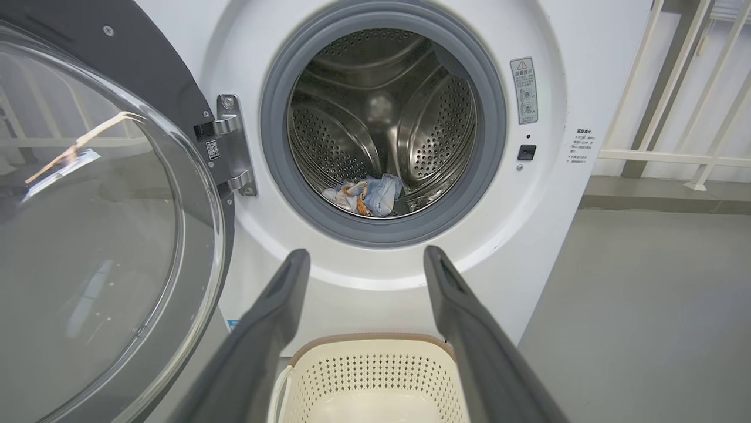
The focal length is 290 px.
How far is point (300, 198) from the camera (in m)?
0.42
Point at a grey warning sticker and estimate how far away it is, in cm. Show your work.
Location: (523, 69)
Edges: (521, 58), (530, 122)
Size in the image = sqrt((530 - 521)**2 + (122 - 58)**2) = 65 px
Physical size ~ 7.9 cm
Distance = focal length * physical size / size in the image = 290 * 7.9 / 65 = 35.2 cm
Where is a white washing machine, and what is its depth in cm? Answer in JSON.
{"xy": [283, 75], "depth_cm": 33.9}
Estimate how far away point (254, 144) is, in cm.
38.1
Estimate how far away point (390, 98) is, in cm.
66.9
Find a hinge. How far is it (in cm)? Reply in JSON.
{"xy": [220, 134], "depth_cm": 33.7}
